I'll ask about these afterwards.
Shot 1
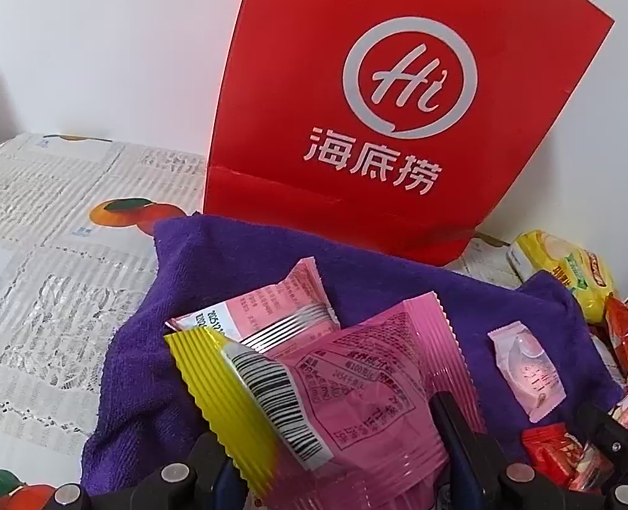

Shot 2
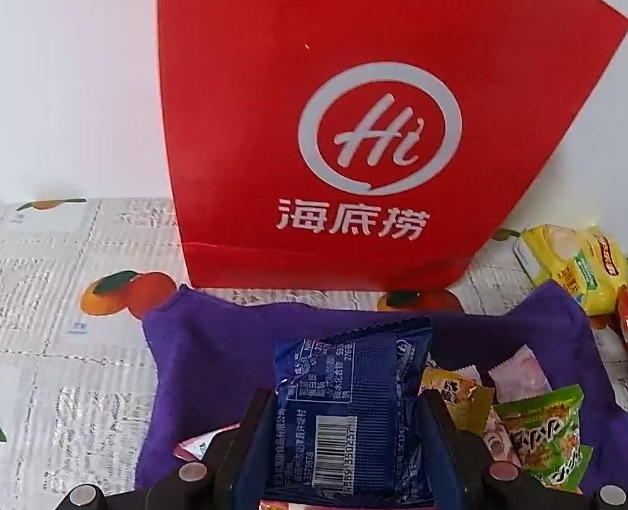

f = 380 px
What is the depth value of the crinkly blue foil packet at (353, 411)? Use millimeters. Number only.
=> 105
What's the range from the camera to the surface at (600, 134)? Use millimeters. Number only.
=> 315
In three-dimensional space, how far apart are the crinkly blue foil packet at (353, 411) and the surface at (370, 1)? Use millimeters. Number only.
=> 154
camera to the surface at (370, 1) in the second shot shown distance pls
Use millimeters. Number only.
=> 131
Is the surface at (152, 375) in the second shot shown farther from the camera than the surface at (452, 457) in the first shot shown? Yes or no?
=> yes
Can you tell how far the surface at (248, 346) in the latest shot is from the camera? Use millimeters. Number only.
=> 235
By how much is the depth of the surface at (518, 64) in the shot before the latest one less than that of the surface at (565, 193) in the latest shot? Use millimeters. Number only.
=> 181
